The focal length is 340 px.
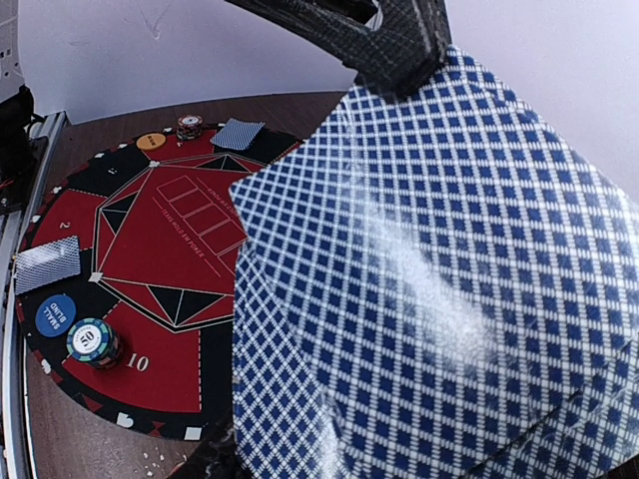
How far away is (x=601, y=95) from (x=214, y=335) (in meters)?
0.583

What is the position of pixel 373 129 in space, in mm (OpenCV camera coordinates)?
(11, -25, 75)

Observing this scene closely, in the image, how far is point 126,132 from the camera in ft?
1.621

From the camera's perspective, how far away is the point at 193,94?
0.646 metres

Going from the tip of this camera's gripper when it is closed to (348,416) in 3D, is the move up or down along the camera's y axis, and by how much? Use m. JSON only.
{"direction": "up", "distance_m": 0.019}

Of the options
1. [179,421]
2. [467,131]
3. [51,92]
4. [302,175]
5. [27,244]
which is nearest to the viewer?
[467,131]

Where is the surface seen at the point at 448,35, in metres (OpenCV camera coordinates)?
(0.029, -0.047, 0.066)

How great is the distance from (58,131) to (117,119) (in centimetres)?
12.4

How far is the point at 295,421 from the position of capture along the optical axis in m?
0.065

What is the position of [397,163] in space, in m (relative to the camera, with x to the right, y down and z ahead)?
(0.015, -0.015, 0.068)

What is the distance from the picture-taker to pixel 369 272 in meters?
0.064

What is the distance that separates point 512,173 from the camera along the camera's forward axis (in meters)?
0.052

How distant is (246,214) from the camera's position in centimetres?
8.6

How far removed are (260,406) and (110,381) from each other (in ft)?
0.797

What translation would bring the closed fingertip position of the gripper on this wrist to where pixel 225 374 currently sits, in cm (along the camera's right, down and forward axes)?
(-8.3, 6.0, 16.6)

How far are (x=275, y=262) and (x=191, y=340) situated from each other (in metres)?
0.238

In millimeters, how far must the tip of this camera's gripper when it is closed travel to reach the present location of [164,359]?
220

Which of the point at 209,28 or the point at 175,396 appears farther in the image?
the point at 209,28

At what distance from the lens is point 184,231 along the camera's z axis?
0.362 metres

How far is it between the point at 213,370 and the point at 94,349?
10.1 centimetres

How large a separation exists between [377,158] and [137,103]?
0.713 m

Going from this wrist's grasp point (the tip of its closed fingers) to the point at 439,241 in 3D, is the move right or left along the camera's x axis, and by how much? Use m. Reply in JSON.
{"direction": "right", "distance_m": 0.019}

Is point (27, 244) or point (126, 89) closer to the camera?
point (27, 244)

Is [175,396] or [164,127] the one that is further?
[164,127]

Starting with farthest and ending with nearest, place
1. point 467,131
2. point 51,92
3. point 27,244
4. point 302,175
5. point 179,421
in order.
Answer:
point 51,92
point 27,244
point 179,421
point 302,175
point 467,131

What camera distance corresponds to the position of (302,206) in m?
0.078

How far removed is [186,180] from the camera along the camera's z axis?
424mm
